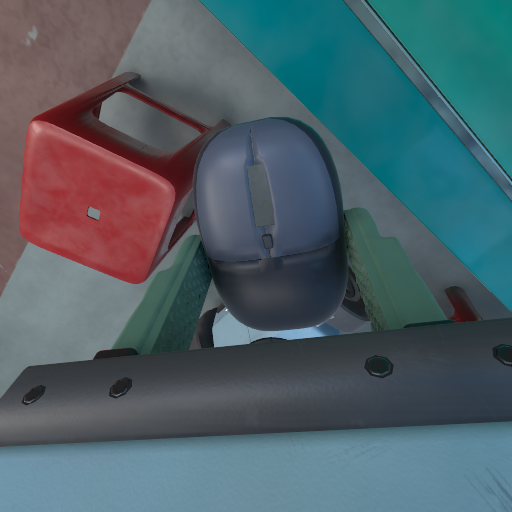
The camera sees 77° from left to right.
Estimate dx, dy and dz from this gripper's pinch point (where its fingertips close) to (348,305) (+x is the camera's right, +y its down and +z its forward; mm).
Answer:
(239, 140, 704)

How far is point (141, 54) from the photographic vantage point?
2.814 ft

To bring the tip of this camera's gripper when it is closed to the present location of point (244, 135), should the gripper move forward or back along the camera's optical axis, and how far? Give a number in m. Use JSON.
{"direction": "back", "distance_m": 0.033}

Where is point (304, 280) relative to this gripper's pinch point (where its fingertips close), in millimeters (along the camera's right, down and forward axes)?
(11, 17, -22)

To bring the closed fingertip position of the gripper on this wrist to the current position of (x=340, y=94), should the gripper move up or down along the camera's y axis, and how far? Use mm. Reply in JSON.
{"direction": "up", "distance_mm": 99}

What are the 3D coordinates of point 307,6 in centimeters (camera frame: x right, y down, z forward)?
(3.0, -14.7, 18.8)

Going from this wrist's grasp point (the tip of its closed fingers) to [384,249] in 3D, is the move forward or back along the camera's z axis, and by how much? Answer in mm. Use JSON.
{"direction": "back", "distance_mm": 45}

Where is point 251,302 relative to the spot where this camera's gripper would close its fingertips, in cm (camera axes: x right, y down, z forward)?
(-1.1, 2.8, -1.3)

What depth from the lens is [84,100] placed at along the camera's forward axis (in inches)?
25.14

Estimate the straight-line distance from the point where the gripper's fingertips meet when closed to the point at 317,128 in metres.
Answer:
0.870

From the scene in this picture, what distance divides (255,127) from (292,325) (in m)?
0.089

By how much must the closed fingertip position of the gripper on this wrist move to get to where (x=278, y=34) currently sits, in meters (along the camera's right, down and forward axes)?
(0.005, -0.128, 0.044)

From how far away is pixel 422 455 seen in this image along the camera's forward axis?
0.140 feet

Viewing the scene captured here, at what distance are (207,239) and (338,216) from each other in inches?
2.12

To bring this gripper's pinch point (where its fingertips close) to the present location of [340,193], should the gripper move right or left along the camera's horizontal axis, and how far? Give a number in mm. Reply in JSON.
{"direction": "right", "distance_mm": 25}

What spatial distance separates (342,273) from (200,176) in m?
0.071

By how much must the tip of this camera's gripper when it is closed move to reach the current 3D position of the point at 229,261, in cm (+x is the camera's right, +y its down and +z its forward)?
(-2.0, 1.0, -2.1)

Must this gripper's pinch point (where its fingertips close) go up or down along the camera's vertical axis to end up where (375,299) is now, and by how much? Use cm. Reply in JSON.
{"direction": "down", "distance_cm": 2.0}

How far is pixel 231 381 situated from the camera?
0.198ft

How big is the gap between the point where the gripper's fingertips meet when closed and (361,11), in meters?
0.150
